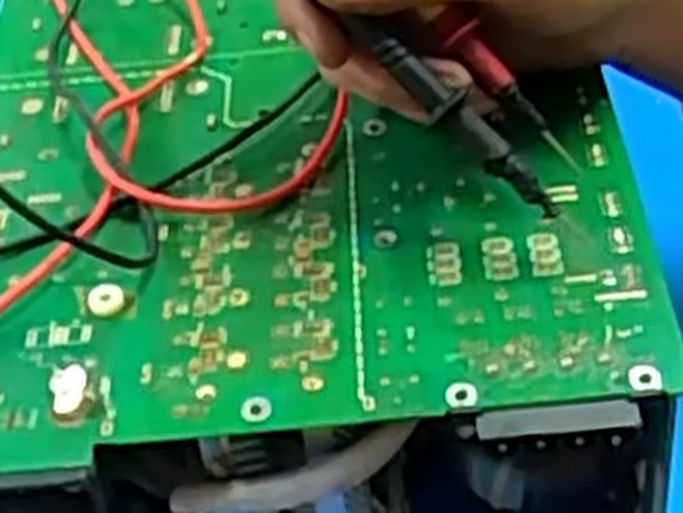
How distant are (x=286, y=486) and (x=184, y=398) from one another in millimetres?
36

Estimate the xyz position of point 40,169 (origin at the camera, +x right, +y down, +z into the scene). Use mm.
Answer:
(-95, -28, 406)

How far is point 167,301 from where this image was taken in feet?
1.178

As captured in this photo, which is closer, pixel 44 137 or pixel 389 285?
pixel 389 285

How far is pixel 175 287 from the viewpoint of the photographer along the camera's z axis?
0.362 metres

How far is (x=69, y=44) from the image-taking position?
0.454 metres

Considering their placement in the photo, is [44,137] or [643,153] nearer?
[44,137]

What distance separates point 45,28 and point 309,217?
0.151 metres

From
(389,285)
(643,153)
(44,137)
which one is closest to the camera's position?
(389,285)

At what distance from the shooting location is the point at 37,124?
42.4 cm

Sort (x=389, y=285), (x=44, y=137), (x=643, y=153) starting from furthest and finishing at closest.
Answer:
(x=643, y=153) → (x=44, y=137) → (x=389, y=285)

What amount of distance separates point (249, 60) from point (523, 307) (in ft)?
0.481

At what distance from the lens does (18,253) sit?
37.6cm

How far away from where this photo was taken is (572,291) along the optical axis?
1.135 ft

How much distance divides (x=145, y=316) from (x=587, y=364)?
0.120m

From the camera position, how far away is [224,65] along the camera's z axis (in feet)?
1.430

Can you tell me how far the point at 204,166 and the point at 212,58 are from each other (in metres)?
0.057

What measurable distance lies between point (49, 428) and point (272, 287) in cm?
7.1

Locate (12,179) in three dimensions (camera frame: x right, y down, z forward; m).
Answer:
(-0.103, -0.024, 0.403)

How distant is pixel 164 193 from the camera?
386mm

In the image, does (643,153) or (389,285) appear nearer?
(389,285)

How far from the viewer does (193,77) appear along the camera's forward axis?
429 millimetres

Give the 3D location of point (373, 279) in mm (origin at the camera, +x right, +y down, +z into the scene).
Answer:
(9, 6, 358)
